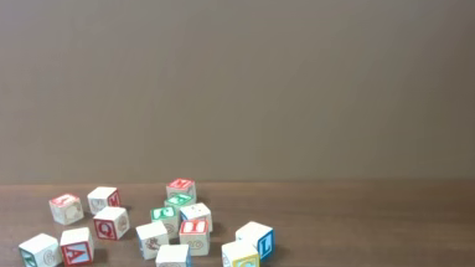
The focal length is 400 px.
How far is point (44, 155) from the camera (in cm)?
65.3
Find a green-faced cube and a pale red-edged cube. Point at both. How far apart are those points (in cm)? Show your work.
Green-faced cube: pixel (164, 215), depth ≈ 48.4 cm
Pale red-edged cube: pixel (110, 219), depth ≈ 48.7 cm
Difference in the image plane ≈ 6.6 cm
Depth difference = 48.7 - 48.4 = 0.3 cm
Straight-line distance = √(difference in the image plane² + depth difference²) = √(6.6² + 0.3²) = 6.6 cm
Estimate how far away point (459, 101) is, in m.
0.565
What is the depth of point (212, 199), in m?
0.586
